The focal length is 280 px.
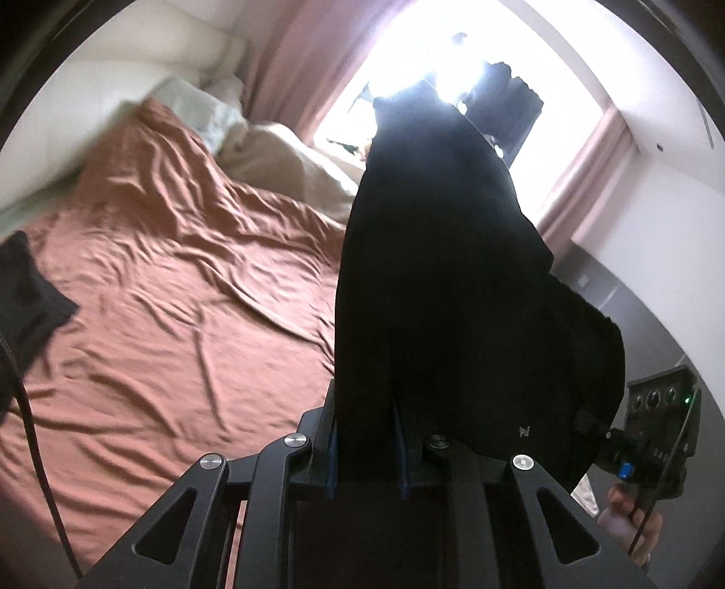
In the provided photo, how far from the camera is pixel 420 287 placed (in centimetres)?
10.5

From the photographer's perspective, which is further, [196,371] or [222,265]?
[222,265]

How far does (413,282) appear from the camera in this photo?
10.4 cm

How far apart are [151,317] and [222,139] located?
79.0cm

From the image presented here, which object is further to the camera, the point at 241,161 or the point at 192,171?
the point at 241,161

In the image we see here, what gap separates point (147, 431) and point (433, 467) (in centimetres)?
36.5

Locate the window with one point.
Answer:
(434,59)

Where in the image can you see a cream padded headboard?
(91, 104)

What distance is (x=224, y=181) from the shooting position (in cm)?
72.7

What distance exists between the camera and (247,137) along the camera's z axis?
85.4 centimetres

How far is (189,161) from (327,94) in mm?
969

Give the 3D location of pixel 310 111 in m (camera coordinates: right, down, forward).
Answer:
(-0.293, -1.093, 1.199)

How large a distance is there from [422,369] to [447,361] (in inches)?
0.47

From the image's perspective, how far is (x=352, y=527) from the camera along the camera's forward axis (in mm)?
75

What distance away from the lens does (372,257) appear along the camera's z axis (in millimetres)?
100

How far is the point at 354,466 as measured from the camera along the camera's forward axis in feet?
0.278

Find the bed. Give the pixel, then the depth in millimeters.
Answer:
[172, 317], 403 millimeters

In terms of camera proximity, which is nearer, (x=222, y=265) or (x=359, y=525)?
(x=359, y=525)

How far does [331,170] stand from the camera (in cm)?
111.1

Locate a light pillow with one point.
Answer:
(199, 108)

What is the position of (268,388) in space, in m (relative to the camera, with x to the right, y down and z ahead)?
(-0.156, 0.123, 0.424)
